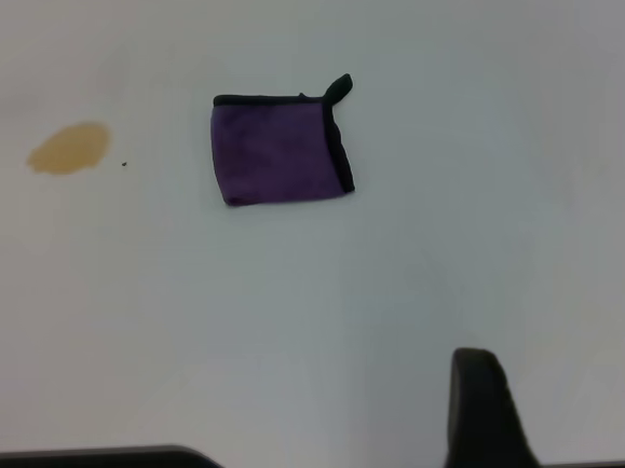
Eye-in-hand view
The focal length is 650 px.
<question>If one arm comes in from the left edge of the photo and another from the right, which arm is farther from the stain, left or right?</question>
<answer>right</answer>
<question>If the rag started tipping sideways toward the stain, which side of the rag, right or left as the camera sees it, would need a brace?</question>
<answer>left</answer>
